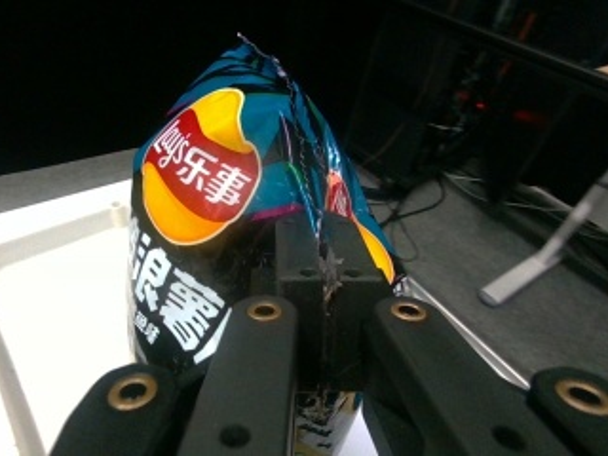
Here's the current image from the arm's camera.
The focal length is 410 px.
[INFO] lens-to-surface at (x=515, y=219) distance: 184 cm
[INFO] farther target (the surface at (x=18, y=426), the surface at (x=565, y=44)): The surface at (x=565, y=44)
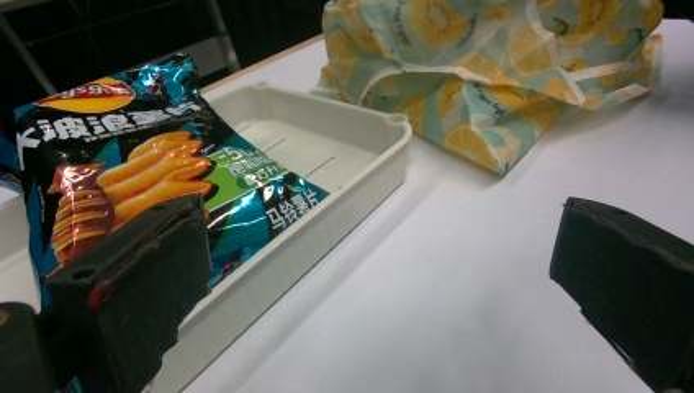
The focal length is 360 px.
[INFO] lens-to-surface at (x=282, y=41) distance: 185 cm
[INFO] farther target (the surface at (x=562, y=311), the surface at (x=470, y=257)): The surface at (x=470, y=257)
